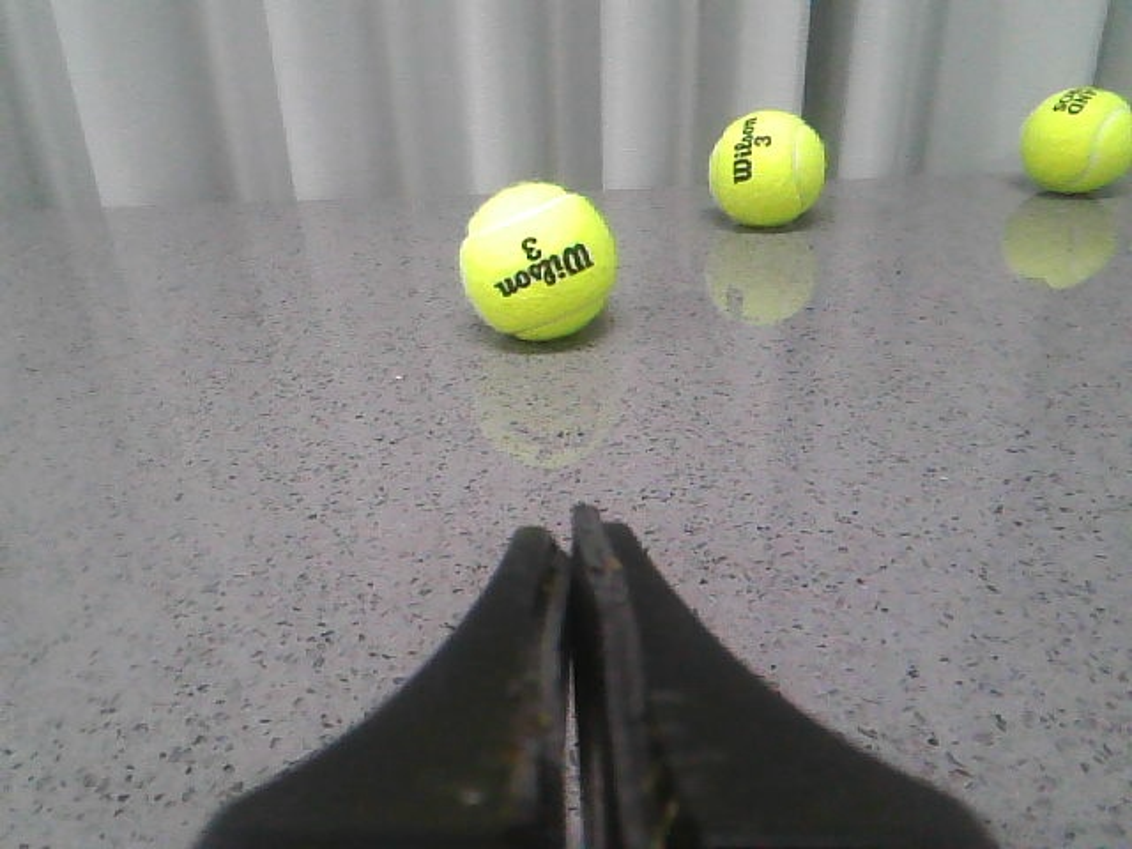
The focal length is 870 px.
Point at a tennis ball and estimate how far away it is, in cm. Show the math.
Pixel: (540, 260)
Edges: (513, 337), (563, 188)
Size in the image = √((563 − 513)² + (337 − 188)²) = 157 px
Actual size ≈ 6.7 cm
Depth = focal length × actual size ÷ size in the image = 870 × 6.7 ÷ 157 = 37.1 cm
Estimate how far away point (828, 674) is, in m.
0.203
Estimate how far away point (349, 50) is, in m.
0.615
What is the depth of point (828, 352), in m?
0.366
